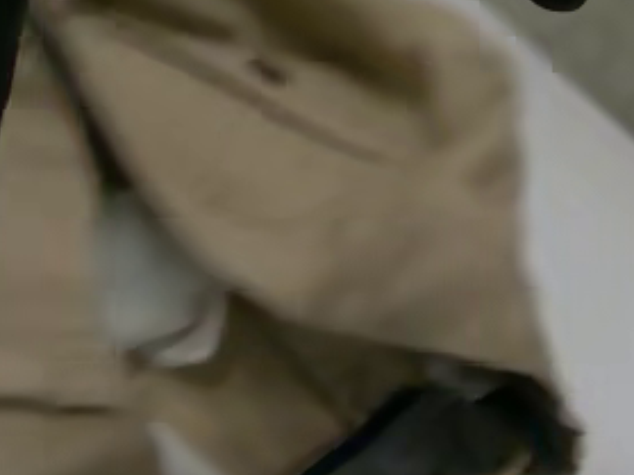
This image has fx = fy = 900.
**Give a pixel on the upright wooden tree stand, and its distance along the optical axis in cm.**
I'd need a view that shows the upright wooden tree stand, and this one doesn't.

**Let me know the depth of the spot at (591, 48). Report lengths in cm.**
72.3 centimetres

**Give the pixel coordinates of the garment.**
(337, 146)

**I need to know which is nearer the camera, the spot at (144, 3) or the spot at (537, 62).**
the spot at (144, 3)

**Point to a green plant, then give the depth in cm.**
I can't tell, because I don't see any green plant.

